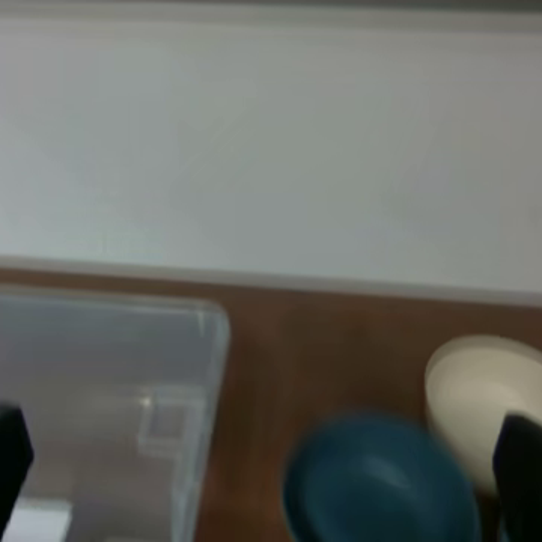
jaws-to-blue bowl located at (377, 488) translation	right by 11.9 centimeters; down by 32.6 centimeters; forward by 27.7 centimeters
